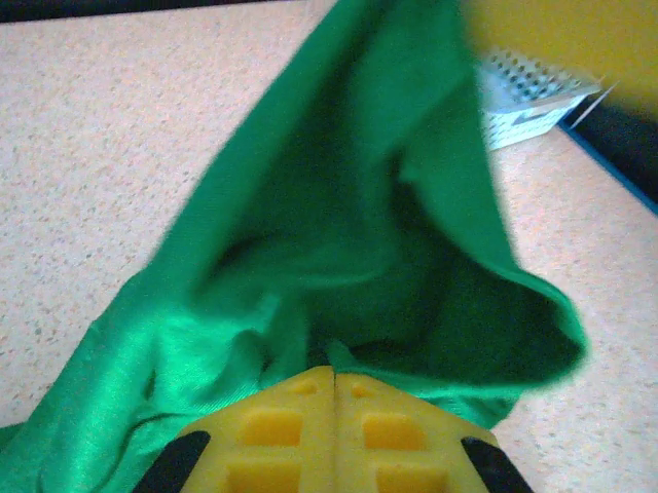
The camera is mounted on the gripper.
Given pixel <61, 285> and pixel <597, 384>, return the one closer to the camera.
=> pixel <61, 285>
how far away is pixel <586, 447> from the camera in this shot
(Unit: millimetres) A rough figure will do.
=> 313mm
So which is further, pixel <629, 114> or pixel <42, 341>?
=> pixel <629, 114>
What's the camera depth reading for pixel <153, 245> in millimetres? A rough figure will do.
=> 318mm
Say the depth of pixel <175, 169>. (Unit: millimetres) A rough figure will do.
=> 363mm
From pixel <597, 384>, how far is pixel <586, 447> in millimetres? A rough figure will do.
=> 60mm
